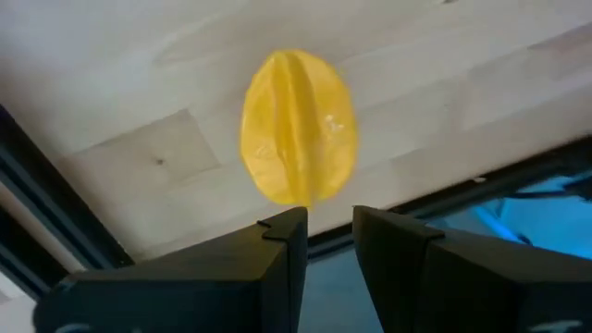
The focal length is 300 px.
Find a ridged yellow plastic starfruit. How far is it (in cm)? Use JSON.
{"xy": [298, 127], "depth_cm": 15.8}
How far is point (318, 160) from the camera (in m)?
0.172
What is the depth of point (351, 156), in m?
0.183
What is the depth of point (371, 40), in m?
0.192
